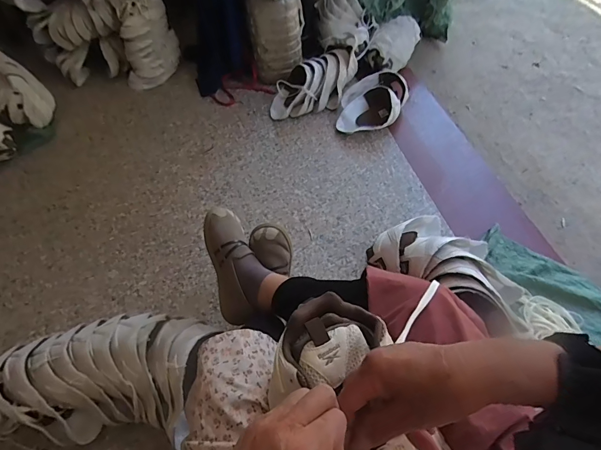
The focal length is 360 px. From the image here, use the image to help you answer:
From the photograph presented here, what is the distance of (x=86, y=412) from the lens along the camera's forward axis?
2.292 feet

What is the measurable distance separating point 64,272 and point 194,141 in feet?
1.840

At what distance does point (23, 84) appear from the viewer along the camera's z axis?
1.241m

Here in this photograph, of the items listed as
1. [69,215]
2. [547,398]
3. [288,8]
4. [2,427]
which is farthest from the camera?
[288,8]

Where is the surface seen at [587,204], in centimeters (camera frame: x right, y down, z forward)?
(84.5, -5.9, 105.8)

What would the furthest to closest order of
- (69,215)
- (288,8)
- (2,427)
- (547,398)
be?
(288,8), (69,215), (2,427), (547,398)

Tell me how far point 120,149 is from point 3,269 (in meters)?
0.491

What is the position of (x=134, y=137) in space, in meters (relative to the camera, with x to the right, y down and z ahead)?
(-0.583, -0.308, 1.262)

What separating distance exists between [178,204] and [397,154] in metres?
0.695

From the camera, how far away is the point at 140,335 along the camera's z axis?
700 millimetres

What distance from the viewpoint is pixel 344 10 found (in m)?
1.416

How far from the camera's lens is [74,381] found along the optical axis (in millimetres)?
665

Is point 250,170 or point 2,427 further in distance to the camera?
point 250,170

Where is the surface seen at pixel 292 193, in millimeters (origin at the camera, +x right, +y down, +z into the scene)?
(-22, -92, 1064)

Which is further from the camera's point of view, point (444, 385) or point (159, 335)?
point (159, 335)

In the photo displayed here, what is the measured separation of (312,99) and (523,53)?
113.1cm

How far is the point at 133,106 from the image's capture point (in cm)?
138.3

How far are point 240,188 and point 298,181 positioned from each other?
0.585 ft

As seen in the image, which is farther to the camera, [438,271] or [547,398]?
[438,271]

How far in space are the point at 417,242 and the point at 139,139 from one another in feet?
3.243

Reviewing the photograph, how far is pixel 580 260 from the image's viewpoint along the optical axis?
0.921 metres

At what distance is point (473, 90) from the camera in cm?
141.9

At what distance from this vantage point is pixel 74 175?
3.809 ft
